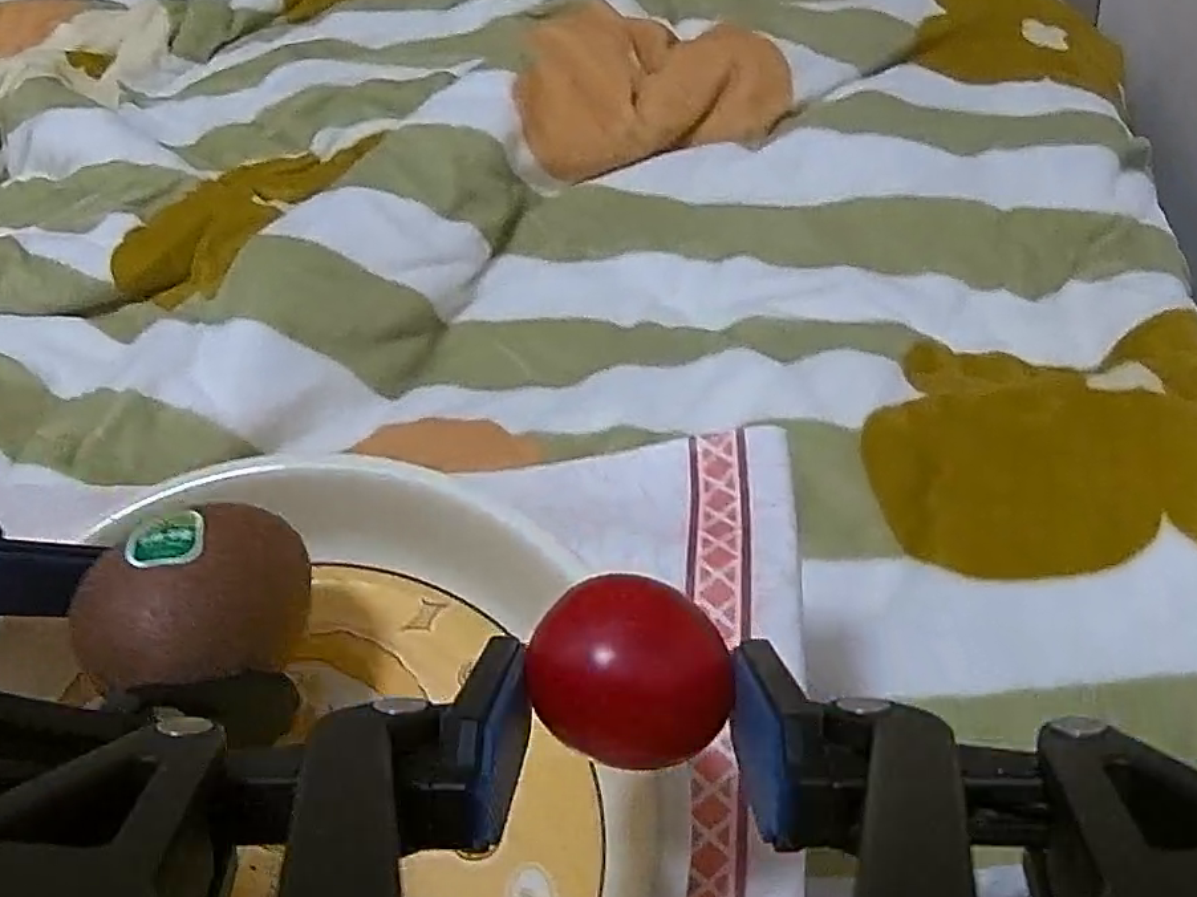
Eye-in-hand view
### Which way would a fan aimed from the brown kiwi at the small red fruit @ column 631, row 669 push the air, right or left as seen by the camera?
right

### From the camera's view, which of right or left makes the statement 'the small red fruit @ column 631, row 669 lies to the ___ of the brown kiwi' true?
right

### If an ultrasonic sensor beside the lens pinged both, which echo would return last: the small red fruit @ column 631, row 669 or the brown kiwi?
the brown kiwi

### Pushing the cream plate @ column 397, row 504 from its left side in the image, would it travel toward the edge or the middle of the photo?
the middle

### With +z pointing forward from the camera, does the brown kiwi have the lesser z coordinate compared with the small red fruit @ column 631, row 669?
no

